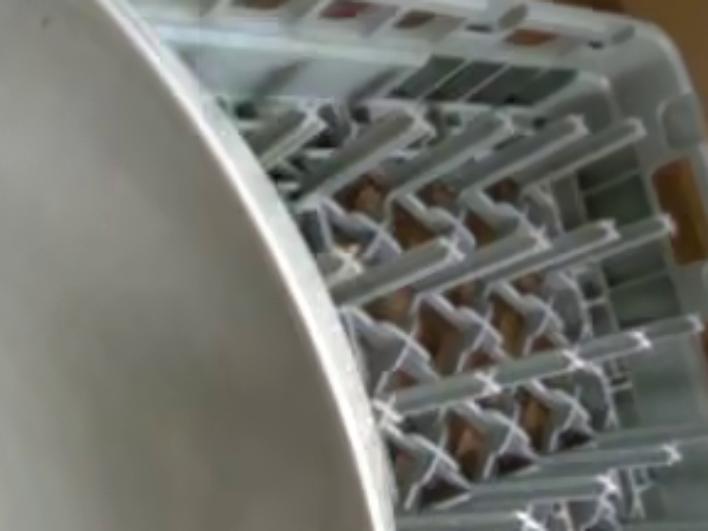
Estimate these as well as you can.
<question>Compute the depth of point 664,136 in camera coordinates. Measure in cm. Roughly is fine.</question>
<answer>47cm</answer>
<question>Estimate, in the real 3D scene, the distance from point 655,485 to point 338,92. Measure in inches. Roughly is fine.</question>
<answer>11in</answer>
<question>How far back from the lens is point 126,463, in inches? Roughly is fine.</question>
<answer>4in</answer>
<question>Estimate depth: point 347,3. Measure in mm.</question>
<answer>351mm</answer>
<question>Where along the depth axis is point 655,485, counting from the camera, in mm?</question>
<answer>456mm</answer>
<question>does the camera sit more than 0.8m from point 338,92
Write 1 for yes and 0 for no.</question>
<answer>0</answer>
